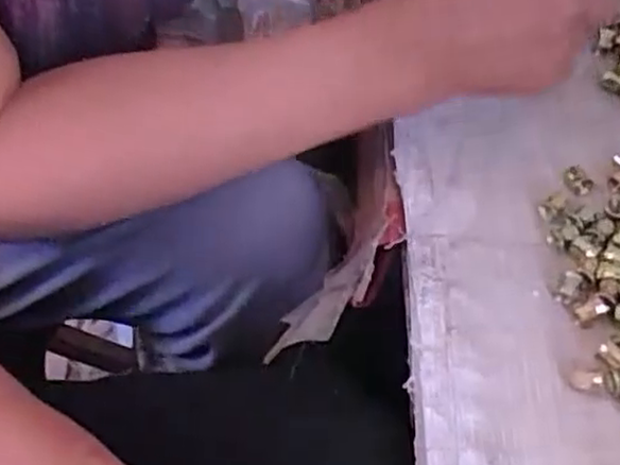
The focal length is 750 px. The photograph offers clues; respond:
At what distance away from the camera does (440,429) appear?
307 mm

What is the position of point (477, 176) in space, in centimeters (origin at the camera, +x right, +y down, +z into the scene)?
(8.9, -3.0, 39.2)

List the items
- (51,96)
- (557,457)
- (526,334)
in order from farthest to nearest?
(51,96)
(526,334)
(557,457)

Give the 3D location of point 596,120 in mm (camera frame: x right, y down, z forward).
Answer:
(163, -64, 416)

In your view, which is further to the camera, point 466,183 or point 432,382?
point 466,183

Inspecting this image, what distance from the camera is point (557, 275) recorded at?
1.145ft

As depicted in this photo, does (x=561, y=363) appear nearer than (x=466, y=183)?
Yes

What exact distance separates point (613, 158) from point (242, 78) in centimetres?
19.7

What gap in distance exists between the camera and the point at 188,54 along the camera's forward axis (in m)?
0.375

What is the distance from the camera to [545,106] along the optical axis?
433 millimetres

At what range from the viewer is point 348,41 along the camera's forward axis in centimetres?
37.1

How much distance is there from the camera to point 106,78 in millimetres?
373

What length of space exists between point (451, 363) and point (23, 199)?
0.695 ft

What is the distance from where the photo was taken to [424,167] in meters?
0.395

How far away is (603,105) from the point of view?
424 millimetres

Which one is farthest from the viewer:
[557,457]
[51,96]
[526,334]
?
[51,96]

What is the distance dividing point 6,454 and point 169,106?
0.192m

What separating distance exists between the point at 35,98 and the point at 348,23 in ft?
0.520

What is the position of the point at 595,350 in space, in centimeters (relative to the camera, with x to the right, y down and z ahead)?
(12.4, 5.1, 32.5)

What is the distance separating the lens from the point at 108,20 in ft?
1.401

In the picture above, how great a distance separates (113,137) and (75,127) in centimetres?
1.8
